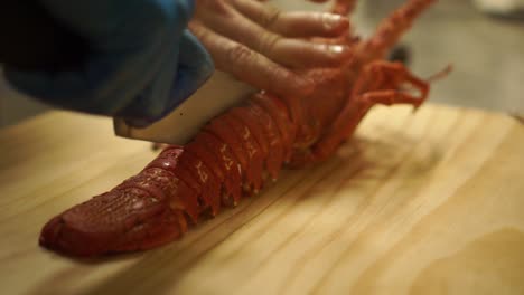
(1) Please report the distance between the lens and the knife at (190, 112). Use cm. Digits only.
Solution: 53.6
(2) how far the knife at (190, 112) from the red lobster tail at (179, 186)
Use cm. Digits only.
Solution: 4.7
